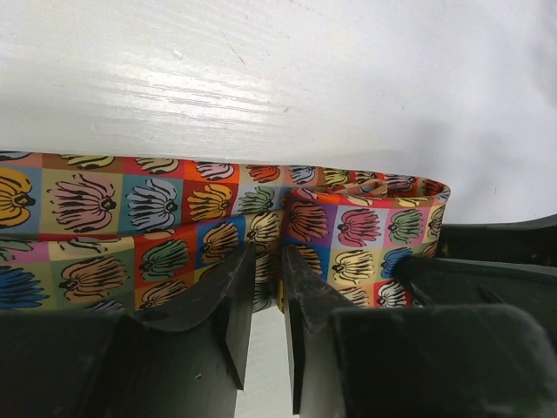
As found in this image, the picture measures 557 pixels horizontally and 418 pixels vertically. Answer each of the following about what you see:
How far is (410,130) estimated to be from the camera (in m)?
0.209

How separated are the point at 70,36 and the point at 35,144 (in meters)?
0.034

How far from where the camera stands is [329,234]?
0.142m

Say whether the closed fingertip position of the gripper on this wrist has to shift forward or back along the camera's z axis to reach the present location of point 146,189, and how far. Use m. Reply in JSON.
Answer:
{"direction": "back", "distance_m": 0.033}

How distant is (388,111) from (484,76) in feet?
0.371

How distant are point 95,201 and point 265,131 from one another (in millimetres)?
73

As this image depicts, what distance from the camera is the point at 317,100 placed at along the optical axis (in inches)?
6.29

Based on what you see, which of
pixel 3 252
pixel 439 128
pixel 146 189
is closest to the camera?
pixel 3 252

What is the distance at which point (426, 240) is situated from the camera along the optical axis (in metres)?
0.158

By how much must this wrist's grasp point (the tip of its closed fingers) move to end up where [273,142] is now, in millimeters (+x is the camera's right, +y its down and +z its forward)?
(3, -48, 1)

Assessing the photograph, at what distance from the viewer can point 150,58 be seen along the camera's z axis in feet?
0.371

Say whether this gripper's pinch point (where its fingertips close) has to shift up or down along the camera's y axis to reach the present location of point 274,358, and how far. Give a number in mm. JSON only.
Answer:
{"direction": "down", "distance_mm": 60}

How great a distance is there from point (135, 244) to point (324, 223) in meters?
0.072

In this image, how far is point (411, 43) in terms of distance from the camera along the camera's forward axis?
19.1 cm

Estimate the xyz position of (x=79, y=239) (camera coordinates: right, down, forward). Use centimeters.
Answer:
(-6.3, 0.8, 10.6)

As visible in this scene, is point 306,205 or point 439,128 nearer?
point 306,205

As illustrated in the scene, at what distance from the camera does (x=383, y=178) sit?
18.0cm

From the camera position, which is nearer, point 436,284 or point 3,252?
point 3,252

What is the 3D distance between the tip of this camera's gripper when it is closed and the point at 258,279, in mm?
15

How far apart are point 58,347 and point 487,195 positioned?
1.090 feet

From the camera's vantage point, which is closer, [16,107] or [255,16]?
[16,107]

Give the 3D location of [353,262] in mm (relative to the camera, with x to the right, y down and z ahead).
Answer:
(32, 21, 148)

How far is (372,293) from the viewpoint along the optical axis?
0.513ft

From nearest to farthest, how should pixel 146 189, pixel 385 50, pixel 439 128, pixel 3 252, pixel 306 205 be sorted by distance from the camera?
pixel 3 252 < pixel 146 189 < pixel 306 205 < pixel 385 50 < pixel 439 128

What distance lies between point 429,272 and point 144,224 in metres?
0.120

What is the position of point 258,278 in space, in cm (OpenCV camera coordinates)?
(-1.0, 2.9, 15.5)

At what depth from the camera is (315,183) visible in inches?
6.46
